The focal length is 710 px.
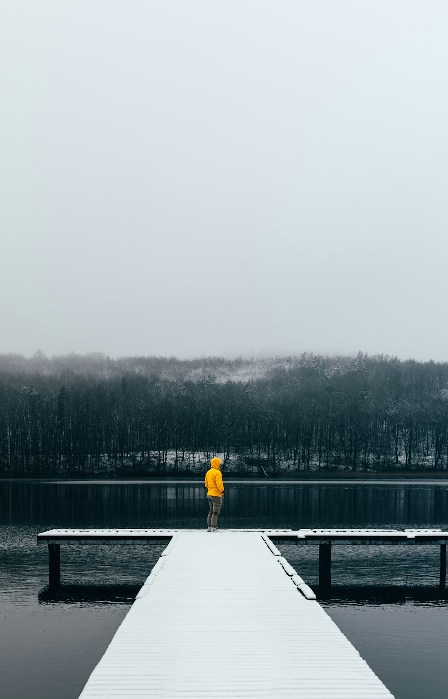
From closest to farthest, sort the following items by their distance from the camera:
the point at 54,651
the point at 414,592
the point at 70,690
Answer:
the point at 70,690, the point at 54,651, the point at 414,592

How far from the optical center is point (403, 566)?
24.1 meters

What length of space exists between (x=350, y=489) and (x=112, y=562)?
52803 millimetres

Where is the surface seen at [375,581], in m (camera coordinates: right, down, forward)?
(4.57, 7.02, 21.25)

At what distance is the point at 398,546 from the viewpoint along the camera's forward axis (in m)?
28.9

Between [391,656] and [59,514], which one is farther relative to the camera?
[59,514]

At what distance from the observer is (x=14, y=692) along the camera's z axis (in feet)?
37.6

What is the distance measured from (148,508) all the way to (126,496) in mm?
15526

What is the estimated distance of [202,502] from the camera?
2145 inches

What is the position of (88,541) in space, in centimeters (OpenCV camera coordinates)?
(-404, 575, 2111)

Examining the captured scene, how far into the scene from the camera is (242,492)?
226 ft

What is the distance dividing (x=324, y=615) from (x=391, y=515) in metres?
32.0

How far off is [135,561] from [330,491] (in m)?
47.1

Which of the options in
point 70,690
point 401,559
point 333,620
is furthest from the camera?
point 401,559

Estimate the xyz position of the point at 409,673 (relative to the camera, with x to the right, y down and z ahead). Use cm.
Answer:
(329, 575, 1244)

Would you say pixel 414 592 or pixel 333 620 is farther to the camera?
pixel 414 592

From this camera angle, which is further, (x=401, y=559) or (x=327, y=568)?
(x=401, y=559)

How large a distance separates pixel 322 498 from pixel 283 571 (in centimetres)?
4404

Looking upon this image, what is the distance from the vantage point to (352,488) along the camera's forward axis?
2960 inches

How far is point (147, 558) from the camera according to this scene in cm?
2556

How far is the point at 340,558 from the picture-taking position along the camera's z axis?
25813mm

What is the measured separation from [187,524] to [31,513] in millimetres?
11973

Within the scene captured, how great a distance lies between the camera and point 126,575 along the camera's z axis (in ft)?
72.1
